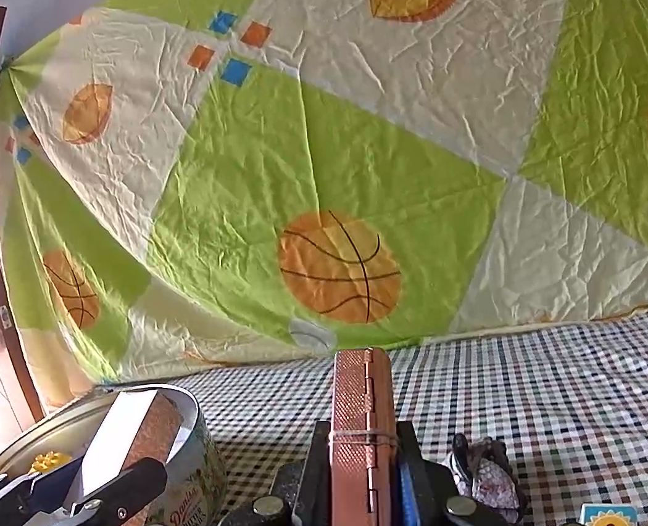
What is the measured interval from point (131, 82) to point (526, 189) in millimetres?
616

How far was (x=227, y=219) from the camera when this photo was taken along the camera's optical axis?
0.516m

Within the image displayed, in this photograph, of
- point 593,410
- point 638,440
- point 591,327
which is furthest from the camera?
point 591,327

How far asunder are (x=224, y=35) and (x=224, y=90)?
0.320 feet

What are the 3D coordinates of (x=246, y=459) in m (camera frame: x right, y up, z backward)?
(-0.076, -0.178, -0.312)

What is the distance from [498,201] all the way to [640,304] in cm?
25.3

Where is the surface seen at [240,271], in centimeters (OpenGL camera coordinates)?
(-11.6, -0.9, -52.3)

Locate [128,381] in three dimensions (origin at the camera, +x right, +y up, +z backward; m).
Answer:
(-0.363, -0.198, -0.605)

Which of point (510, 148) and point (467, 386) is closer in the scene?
point (467, 386)

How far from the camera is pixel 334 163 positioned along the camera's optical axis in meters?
0.472

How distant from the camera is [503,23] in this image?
396mm

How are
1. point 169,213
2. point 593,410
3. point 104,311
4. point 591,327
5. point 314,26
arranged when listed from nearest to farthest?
point 593,410 → point 591,327 → point 314,26 → point 169,213 → point 104,311

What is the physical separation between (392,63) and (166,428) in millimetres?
468

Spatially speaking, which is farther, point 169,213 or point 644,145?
point 169,213

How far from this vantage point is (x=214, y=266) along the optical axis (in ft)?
1.753

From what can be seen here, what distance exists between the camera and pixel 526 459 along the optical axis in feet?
0.718

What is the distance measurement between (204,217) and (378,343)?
0.305 metres

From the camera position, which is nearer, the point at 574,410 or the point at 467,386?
the point at 574,410

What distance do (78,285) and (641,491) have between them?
32.14 inches

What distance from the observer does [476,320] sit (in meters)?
0.468

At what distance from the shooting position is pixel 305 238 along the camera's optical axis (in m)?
0.496

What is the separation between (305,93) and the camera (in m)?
0.470

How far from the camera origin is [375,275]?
0.482 meters
